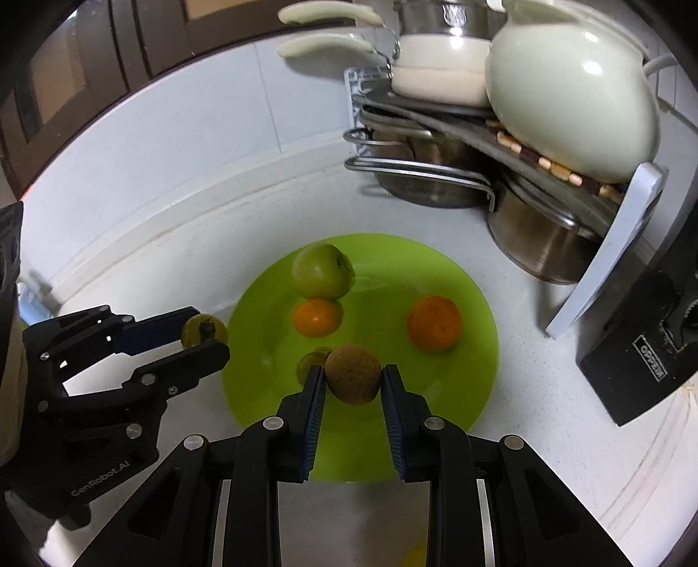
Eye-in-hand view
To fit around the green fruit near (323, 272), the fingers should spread 5.2 cm.
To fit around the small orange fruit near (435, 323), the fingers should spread 3.9 cm.
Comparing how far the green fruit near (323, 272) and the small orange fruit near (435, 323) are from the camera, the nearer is the small orange fruit.
